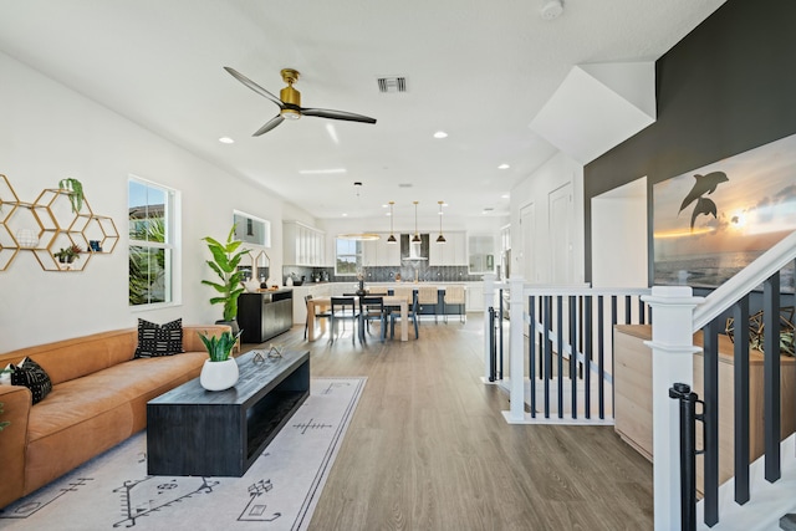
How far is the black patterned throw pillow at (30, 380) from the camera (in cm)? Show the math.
Edge pixels: (15, 365), (47, 395)
Real size ≈ 28.6 cm
Size in the image = √((47 − 15)² + (395 − 365)²) = 44 px
Focal length ≈ 370 px
Distance = focal length × real size / size in the image = 370 × 28.6 / 44 = 240.5 cm
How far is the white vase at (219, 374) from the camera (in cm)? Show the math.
Edge pixels: (200, 374), (239, 374)
Real size ≈ 25.9 cm
Size in the image = 239 − 200 = 39 px
Distance = focal length × real size / size in the image = 370 × 25.9 / 39 = 245.7 cm
